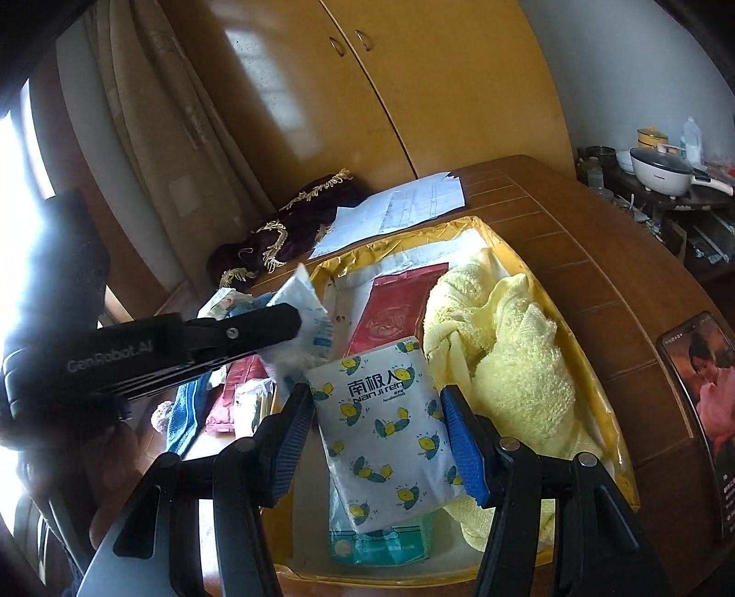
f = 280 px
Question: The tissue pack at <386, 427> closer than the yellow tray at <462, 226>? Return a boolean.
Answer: true

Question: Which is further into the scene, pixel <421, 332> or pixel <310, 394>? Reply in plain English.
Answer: I think pixel <421, 332>.

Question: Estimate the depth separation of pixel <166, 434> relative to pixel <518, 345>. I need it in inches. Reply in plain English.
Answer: It's 6.5 in deeper.

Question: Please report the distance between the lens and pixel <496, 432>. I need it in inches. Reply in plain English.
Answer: Somewhere near 3.2 in.

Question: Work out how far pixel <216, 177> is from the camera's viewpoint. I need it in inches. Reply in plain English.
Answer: Around 21.6 in.

